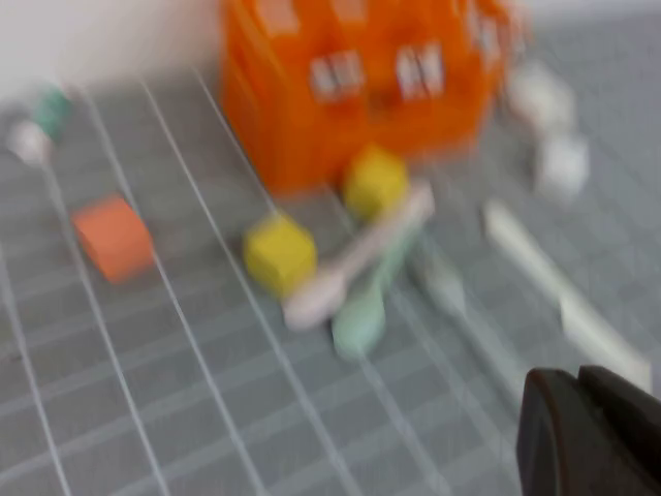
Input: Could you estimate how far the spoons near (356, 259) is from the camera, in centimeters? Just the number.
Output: 46
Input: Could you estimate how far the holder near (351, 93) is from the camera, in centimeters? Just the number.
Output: 43
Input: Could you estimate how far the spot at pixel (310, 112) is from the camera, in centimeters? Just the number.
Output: 42
